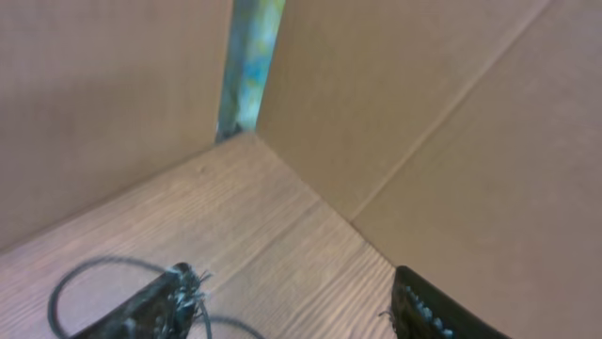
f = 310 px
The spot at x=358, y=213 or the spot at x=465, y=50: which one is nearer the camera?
the spot at x=465, y=50

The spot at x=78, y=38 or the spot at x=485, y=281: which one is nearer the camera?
the spot at x=78, y=38

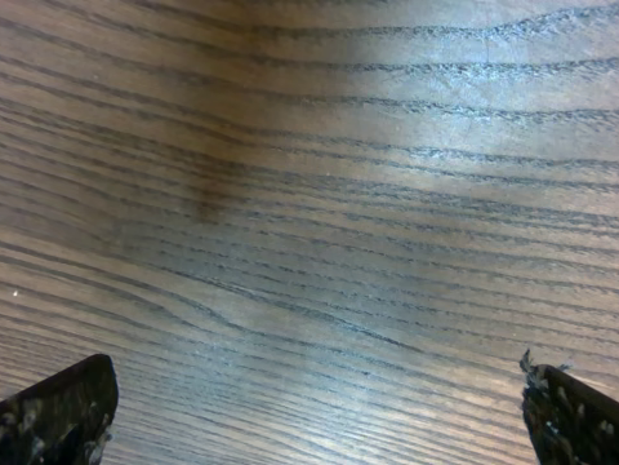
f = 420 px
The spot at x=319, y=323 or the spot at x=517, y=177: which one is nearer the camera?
the spot at x=517, y=177

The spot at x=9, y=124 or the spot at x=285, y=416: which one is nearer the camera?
the spot at x=9, y=124

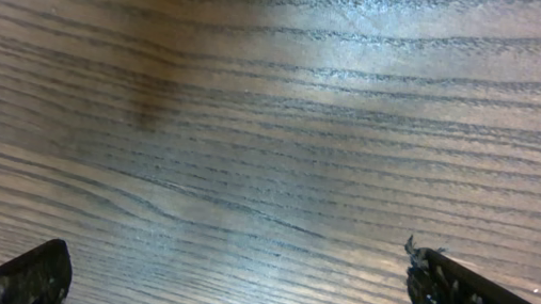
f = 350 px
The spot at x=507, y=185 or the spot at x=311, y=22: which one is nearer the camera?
the spot at x=311, y=22

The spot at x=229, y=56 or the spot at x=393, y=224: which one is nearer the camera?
the spot at x=229, y=56

